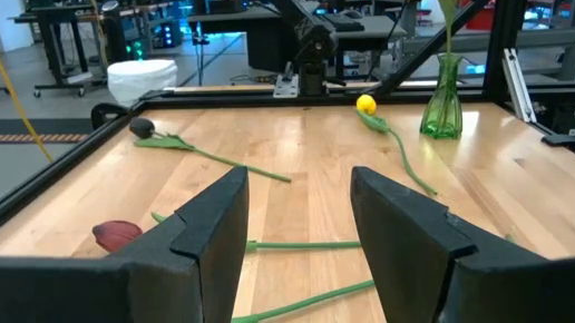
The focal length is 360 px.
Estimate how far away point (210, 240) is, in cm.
6.5
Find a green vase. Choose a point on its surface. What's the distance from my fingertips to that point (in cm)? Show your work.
Where the fingertips would meet: at (304, 189), depth ≈ 11.0 cm
Green vase: at (441, 121), depth ≈ 57.6 cm
Forward = object depth - fingertip depth = 57.6 - 11.0 = 46.6 cm
Right of the fingertips ≈ 26.4 cm
Down from the fingertips ≈ -2.7 cm
Distance = √(forward² + right² + down²) = √(46.6² + 26.4² + (-2.7)²) = 53.6 cm
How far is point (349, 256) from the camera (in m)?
0.342
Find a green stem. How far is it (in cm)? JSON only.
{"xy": [328, 294], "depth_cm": 29.9}
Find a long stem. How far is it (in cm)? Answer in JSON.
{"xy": [212, 156], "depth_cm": 55.8}
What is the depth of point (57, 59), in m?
4.348
